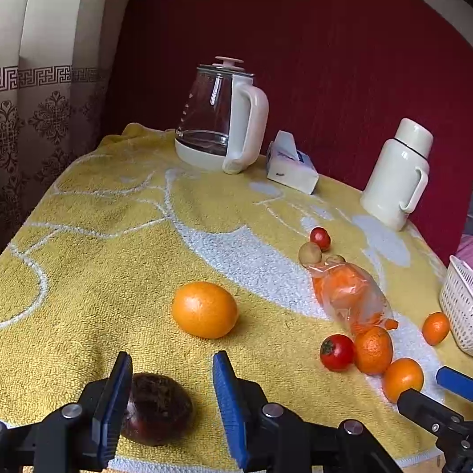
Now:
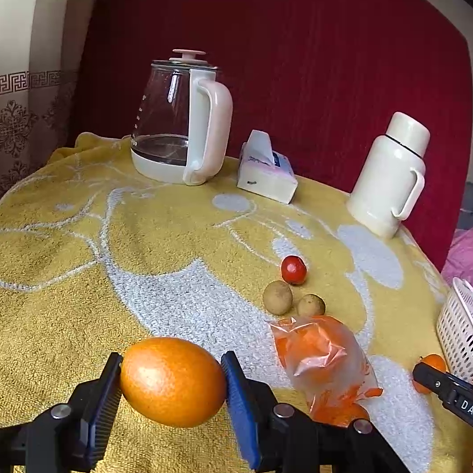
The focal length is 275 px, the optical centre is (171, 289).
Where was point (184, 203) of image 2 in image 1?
[227, 185]
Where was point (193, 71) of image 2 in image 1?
[235, 76]
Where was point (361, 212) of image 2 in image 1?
[373, 206]
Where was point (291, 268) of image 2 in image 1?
[318, 236]
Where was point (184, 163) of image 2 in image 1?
[224, 154]
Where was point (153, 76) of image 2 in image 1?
[199, 78]
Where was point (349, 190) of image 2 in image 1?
[362, 188]
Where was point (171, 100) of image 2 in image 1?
[213, 100]
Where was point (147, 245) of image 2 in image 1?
[204, 211]
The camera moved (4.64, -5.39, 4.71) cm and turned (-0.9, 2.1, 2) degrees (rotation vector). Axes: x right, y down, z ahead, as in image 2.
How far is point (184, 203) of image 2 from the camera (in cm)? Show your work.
In image 1: (227, 185)
Lens distortion: too large to triangulate
Estimated depth ≈ 33.7 cm
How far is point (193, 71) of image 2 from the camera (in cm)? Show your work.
In image 1: (235, 76)
Lens distortion: too large to triangulate
Estimated depth ≈ 27.3 cm
